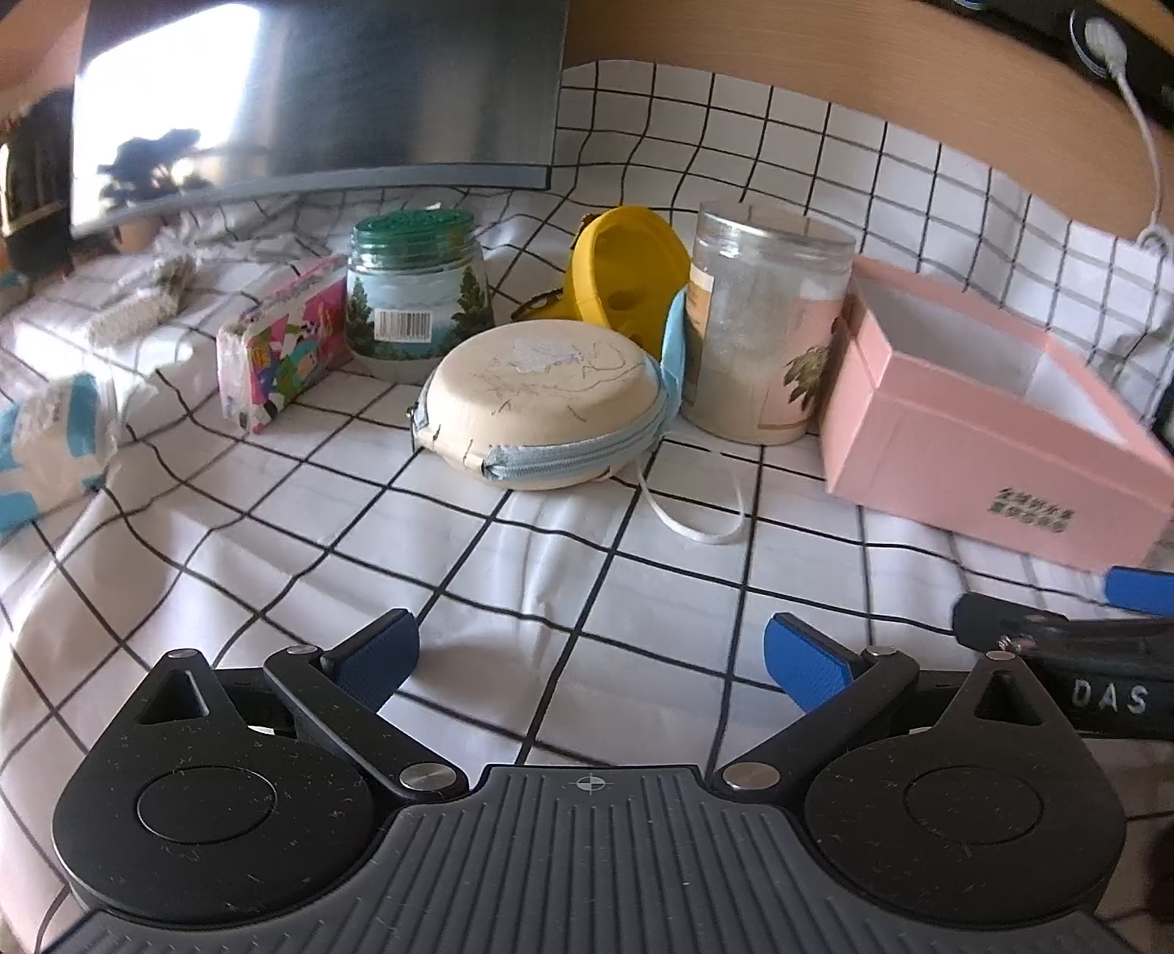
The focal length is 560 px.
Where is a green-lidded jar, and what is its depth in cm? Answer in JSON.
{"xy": [415, 294], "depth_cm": 25.0}
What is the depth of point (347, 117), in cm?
31.1
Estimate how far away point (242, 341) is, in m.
0.206
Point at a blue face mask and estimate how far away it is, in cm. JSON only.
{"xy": [673, 346], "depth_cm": 23.2}
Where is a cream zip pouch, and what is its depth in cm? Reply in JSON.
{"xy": [540, 401], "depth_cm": 19.5}
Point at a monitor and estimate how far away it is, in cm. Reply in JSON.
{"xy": [316, 96], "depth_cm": 30.7}
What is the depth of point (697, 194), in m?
0.359
